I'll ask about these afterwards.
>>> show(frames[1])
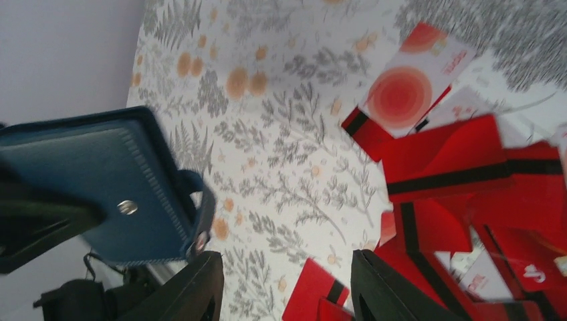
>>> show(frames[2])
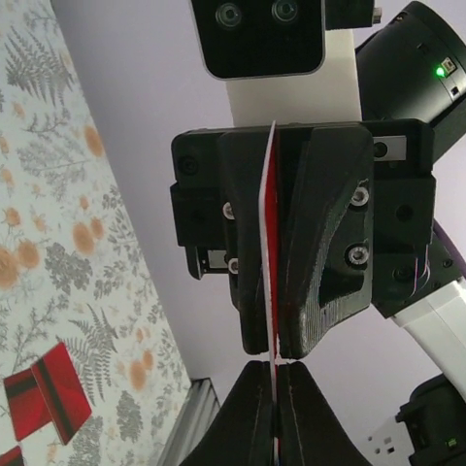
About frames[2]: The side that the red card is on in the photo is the left.
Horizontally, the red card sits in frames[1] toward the right.
